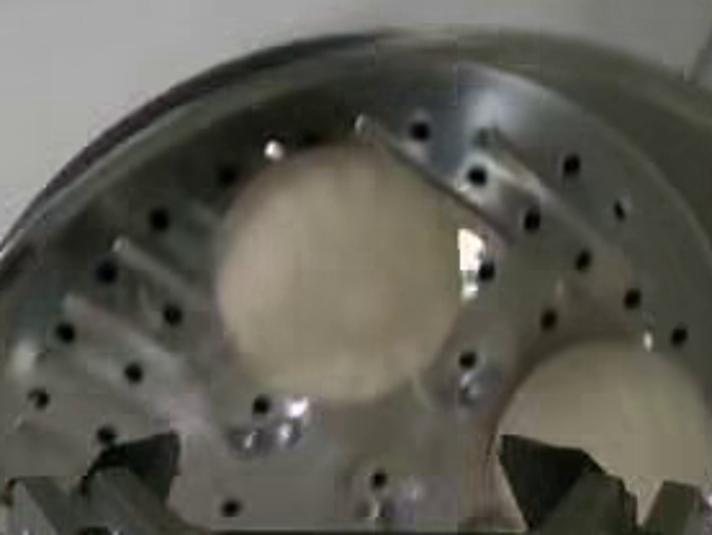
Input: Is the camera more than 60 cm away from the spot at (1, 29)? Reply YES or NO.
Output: NO
